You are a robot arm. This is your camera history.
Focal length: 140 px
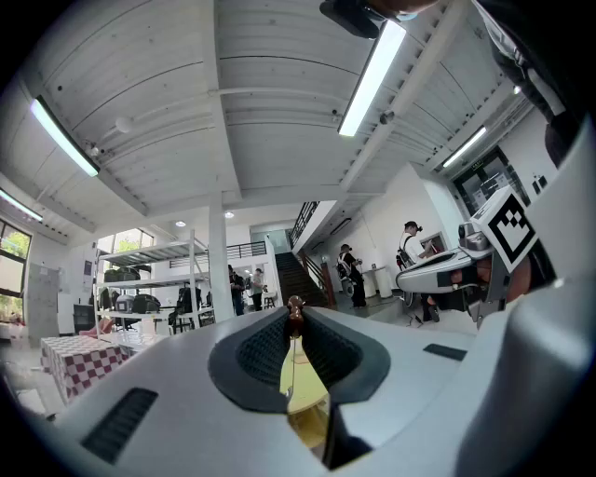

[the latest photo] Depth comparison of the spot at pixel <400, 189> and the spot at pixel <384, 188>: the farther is the spot at pixel <384, 188>.
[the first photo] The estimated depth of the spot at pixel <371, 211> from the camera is 11.6 feet.
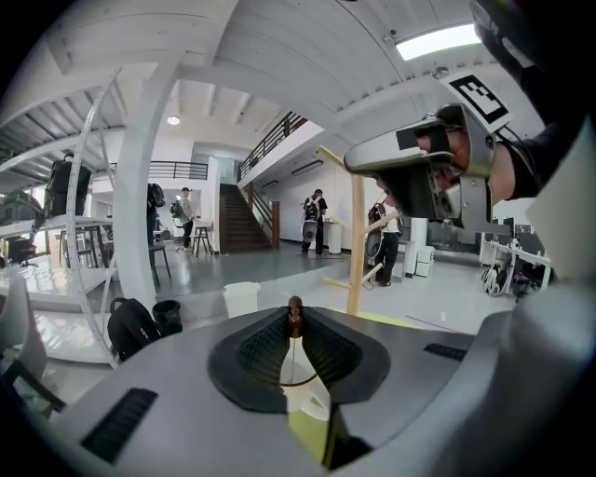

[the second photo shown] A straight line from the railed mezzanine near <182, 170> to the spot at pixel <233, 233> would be 14.4 feet long.
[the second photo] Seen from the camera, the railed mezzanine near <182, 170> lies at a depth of 15.3 feet.
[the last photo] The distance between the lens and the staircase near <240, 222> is 13.3 feet.
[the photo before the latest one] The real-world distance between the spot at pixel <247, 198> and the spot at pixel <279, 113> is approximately 4.6 feet.
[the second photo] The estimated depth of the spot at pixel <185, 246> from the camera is 10.3 feet.
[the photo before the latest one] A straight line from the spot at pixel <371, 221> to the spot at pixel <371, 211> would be 0.8 feet long.
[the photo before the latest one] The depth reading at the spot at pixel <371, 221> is 11.7 feet.
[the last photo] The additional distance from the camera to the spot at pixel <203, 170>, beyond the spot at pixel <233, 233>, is 6.1 feet.
